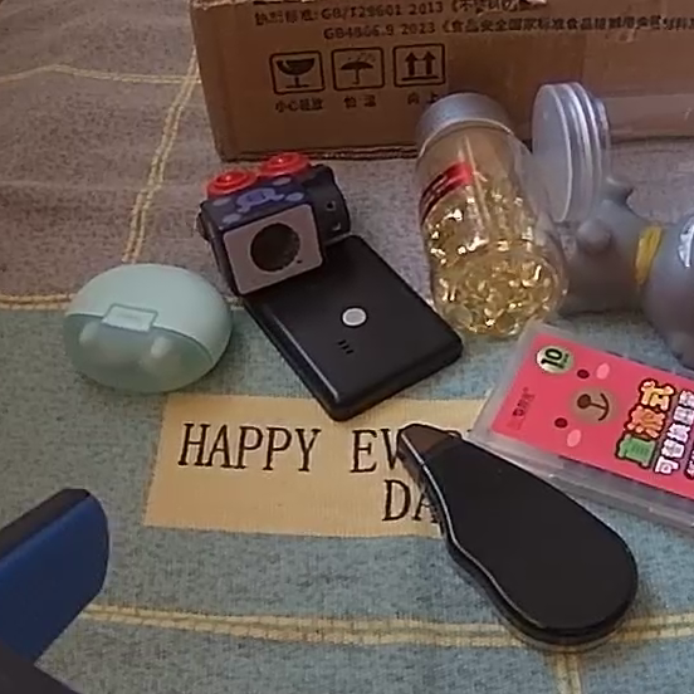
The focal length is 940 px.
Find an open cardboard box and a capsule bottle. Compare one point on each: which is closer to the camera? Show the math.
Open cardboard box: at (502, 25), depth ≈ 35.5 cm
Capsule bottle: at (489, 226), depth ≈ 30.5 cm
Comparison: 30.5 < 35.5
Answer: capsule bottle
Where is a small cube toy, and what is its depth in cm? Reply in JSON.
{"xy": [272, 223], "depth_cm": 31.6}
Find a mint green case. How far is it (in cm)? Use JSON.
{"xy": [146, 330], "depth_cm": 29.9}
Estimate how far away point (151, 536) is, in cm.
26.8
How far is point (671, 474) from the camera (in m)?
0.269
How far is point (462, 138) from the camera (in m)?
0.334
